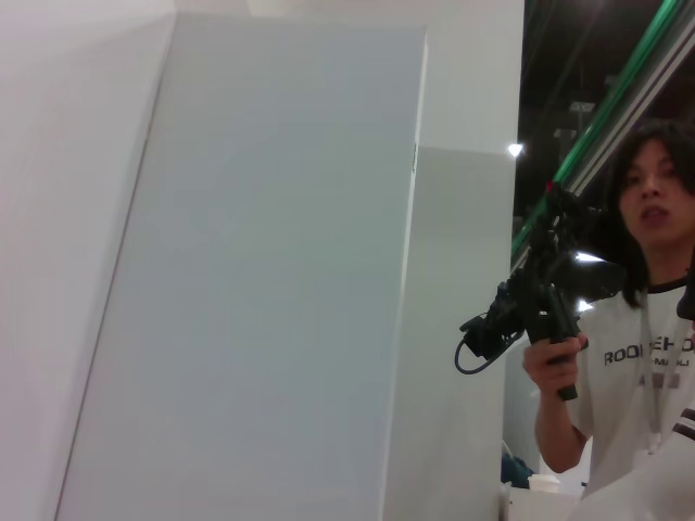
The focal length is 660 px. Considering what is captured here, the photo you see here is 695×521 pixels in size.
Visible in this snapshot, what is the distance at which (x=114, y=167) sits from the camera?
859 millimetres

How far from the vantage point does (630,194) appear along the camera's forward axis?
3.767 feet

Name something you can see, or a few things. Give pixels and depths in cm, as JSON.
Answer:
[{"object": "person", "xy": [642, 359], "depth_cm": 105.6}]

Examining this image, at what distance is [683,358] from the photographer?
3.313ft

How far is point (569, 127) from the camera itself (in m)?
5.072

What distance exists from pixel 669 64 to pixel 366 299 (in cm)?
336.7

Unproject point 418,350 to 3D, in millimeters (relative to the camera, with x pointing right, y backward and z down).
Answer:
(226, -1919, 251)

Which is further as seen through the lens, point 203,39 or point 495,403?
point 495,403

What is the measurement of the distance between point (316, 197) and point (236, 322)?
0.673 feet

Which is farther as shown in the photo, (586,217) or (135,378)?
(586,217)

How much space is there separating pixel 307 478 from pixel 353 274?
266 mm

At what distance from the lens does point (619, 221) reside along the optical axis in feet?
3.930

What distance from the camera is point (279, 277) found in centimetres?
88.4

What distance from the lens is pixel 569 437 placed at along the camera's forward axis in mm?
1098

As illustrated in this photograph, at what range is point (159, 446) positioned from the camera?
2.697ft

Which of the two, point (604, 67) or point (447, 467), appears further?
point (604, 67)

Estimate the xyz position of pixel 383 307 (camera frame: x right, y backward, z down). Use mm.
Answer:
(57, -873, 58)

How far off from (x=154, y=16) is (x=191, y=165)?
21.7 cm
